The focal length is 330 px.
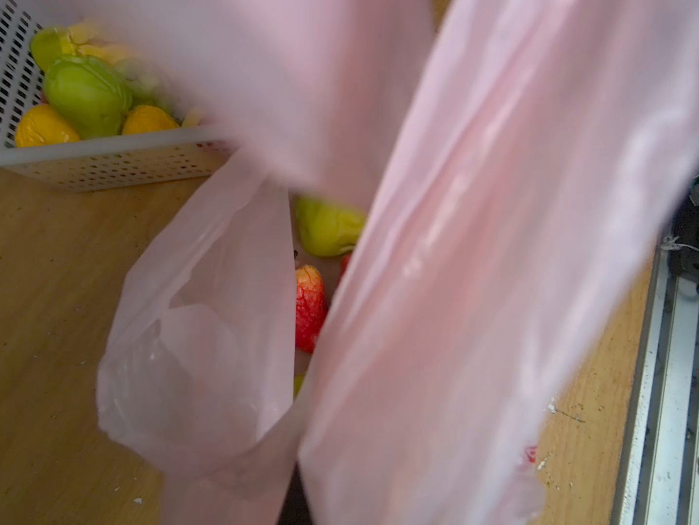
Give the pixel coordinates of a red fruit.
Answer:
(310,307)

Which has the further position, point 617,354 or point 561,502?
point 617,354

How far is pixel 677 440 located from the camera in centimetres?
30.3

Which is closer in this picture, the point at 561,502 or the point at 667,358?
the point at 561,502

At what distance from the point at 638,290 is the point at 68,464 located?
550 millimetres

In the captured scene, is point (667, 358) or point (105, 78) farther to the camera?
point (667, 358)

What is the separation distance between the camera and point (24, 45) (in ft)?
1.07

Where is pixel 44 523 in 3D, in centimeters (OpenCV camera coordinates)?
(-25.1, 20.0, 25.2)

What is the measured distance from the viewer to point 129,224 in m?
0.34

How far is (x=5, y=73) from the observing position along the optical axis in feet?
1.00

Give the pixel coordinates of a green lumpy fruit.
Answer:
(327, 227)

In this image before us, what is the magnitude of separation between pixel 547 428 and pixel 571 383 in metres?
0.05

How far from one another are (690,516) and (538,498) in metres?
0.13

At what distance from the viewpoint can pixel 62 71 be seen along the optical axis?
9.93 inches

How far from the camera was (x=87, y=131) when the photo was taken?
279 millimetres

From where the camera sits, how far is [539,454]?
0.29 meters

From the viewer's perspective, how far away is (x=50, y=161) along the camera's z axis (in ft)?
0.88

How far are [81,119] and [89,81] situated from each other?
31 mm

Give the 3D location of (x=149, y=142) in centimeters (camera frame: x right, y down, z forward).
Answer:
(-16.3, -9.1, 25.2)
